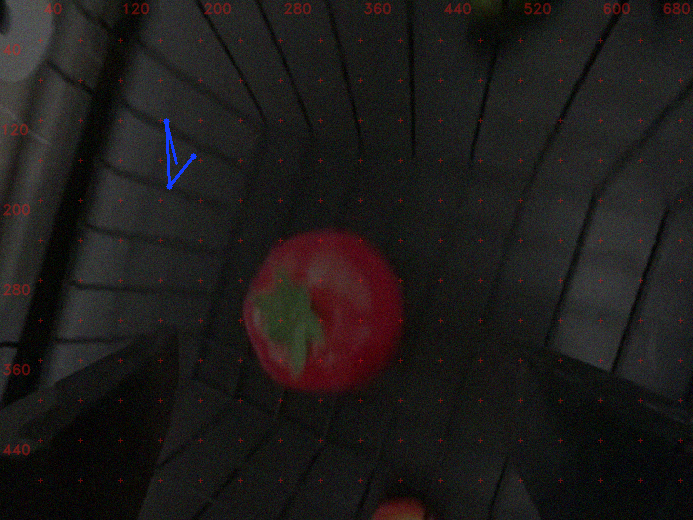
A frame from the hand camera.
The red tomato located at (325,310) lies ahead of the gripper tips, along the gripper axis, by 68 millimeters.
